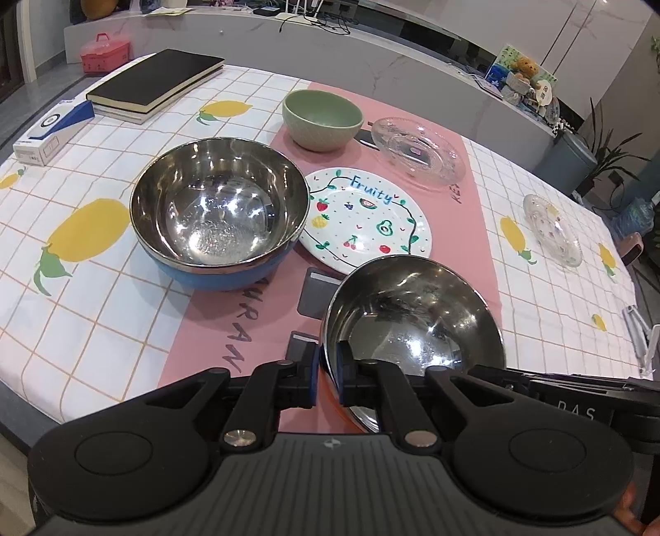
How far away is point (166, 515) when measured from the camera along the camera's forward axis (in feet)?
0.11

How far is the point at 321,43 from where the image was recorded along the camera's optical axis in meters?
1.12

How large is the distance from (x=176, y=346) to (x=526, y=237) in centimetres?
45.3

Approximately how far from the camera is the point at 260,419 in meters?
0.07

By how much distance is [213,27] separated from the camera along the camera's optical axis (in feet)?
3.48

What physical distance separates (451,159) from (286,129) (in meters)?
0.25

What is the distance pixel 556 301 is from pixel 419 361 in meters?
0.28

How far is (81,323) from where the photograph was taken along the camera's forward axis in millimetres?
181

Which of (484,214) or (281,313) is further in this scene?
(484,214)

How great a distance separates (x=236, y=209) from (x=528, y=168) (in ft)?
5.84

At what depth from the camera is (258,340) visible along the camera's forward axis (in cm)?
21.7

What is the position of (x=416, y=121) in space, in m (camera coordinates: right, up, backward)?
(0.152, 0.274, -0.480)

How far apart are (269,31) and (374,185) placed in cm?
133.9

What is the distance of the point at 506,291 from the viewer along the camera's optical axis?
313mm

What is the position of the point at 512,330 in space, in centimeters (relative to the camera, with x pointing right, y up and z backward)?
(19.4, -5.8, -28.6)

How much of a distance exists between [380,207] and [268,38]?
1369 mm

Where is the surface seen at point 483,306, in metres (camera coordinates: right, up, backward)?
(0.105, -0.021, -0.192)

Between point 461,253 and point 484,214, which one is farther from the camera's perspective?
point 484,214

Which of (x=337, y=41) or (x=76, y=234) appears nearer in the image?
(x=76, y=234)

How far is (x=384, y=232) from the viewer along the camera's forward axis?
0.973 ft

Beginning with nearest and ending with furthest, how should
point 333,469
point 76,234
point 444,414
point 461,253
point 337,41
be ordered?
point 333,469 → point 444,414 → point 76,234 → point 461,253 → point 337,41

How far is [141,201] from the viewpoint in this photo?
178 millimetres

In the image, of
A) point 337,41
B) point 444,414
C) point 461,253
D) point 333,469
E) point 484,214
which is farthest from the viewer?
point 337,41
